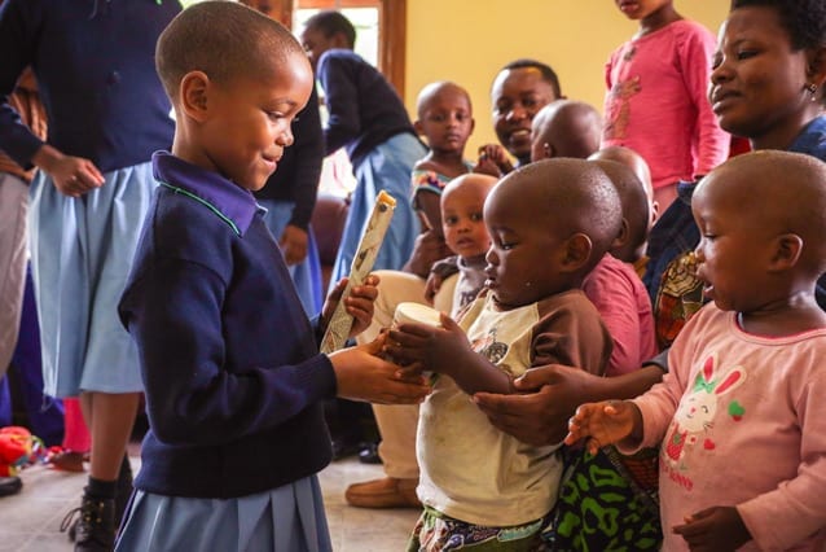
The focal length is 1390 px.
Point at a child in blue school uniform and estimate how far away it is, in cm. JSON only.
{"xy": [364, 138], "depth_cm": 333.3}
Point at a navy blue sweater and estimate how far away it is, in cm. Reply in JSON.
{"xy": [220, 345], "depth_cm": 173.2}
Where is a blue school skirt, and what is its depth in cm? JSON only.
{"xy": [86, 279], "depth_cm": 251.3}
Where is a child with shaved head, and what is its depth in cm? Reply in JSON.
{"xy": [502, 346], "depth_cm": 189.4}
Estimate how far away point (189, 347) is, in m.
1.711
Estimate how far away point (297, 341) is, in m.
1.829
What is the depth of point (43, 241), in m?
2.557
